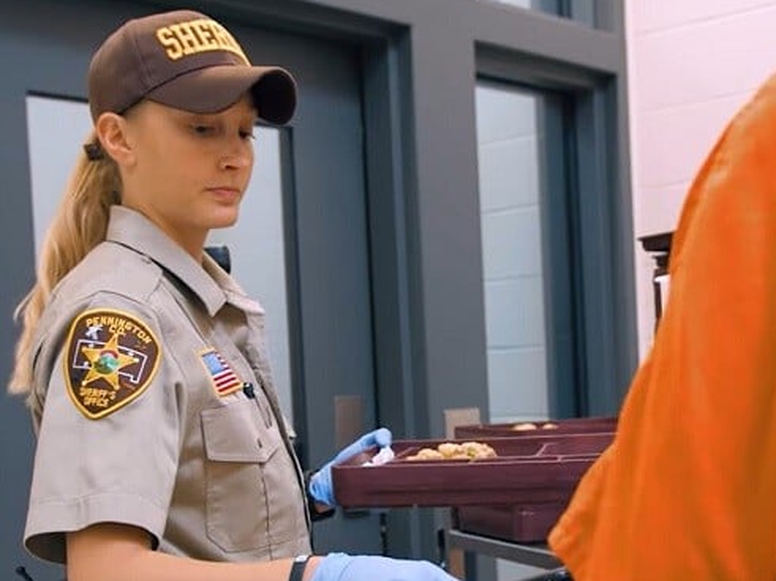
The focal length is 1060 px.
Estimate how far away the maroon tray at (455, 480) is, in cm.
124.9
